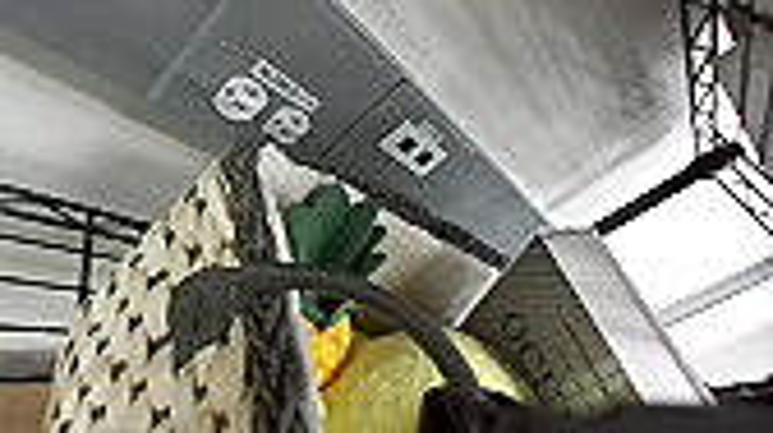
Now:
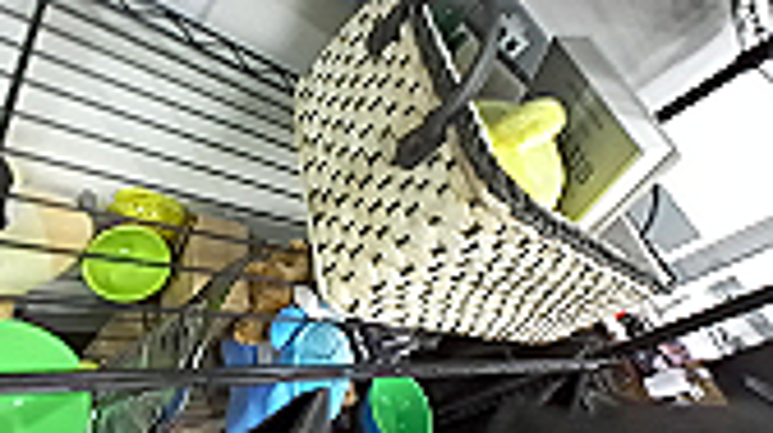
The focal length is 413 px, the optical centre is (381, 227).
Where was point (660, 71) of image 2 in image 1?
[603, 172]
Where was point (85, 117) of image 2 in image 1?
out of view
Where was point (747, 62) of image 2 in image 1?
[700, 171]
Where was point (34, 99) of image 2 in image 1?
out of view
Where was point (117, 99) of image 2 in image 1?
out of view
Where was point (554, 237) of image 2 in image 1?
out of view
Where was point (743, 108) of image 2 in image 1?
[683, 205]
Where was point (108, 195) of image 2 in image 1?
out of view
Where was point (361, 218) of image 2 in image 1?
out of view
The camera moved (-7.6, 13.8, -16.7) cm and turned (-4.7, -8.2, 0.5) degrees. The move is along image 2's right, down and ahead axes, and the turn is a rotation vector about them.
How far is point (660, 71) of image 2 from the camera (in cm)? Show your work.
Match in image 1: (603, 172)
Lens distortion: small
Corrected for the turn = (603, 172) rotated by (4.7, 8.2, -0.5) degrees = (690, 128)
Parallax in y = 128 - 71 = 57 px
Pixels from centre = 128 - 227 = -99 px
Depth = (focal length * move down - pixels from centre * move ahead) / parallax = (413 * 13.8 - (-99) * (-16.7)) / 57 = (5699.4 - 1653.3) / 57 = 4046.1 / 57 = 71.0 cm
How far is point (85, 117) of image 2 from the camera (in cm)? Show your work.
Match in image 1: out of view, so can't triangulate
Estimated depth ~ 52.7 cm
